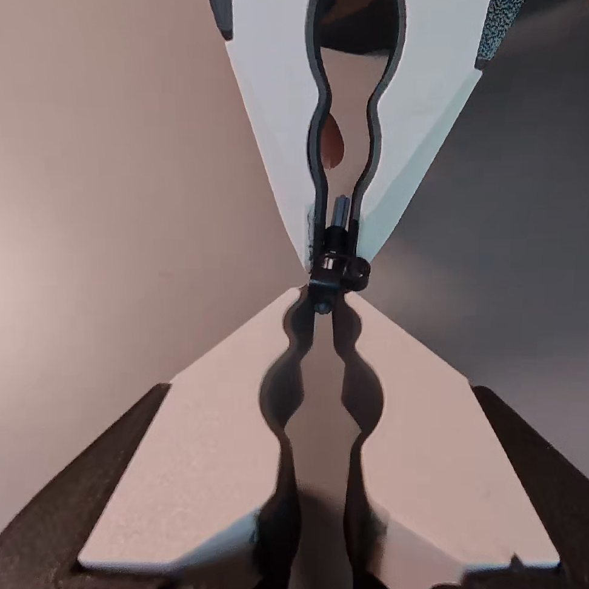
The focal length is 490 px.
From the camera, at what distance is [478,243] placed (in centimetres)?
19.2

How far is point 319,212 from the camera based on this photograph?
0.137 m

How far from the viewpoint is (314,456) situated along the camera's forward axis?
152 millimetres

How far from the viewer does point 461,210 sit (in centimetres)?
20.0

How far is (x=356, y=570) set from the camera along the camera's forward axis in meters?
0.135

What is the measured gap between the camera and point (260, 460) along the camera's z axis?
0.253 feet

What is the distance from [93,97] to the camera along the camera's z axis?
22.7 cm

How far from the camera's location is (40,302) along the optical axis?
0.587 feet

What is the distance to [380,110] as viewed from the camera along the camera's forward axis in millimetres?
127
